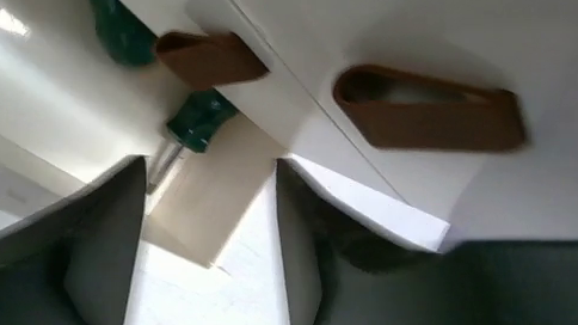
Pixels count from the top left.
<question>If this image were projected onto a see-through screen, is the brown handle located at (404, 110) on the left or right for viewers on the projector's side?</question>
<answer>right</answer>
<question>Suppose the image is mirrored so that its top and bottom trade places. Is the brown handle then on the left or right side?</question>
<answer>right</answer>
